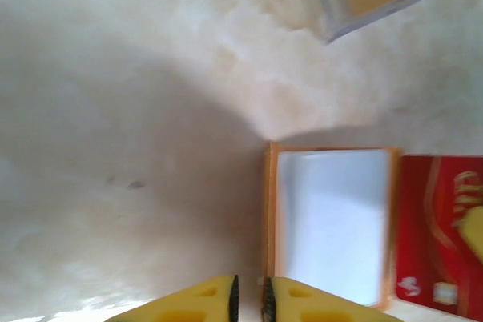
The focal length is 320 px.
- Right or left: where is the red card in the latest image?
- Right
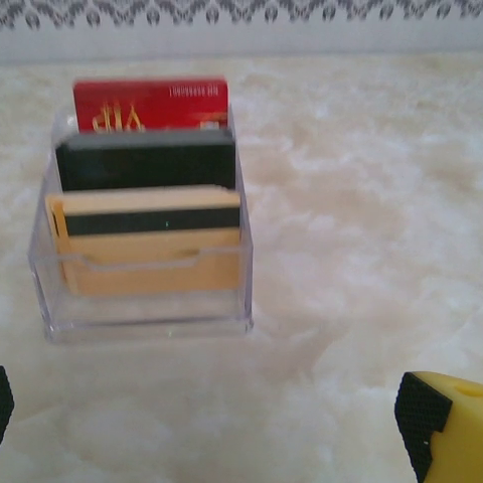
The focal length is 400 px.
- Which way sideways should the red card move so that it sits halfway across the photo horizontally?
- Right
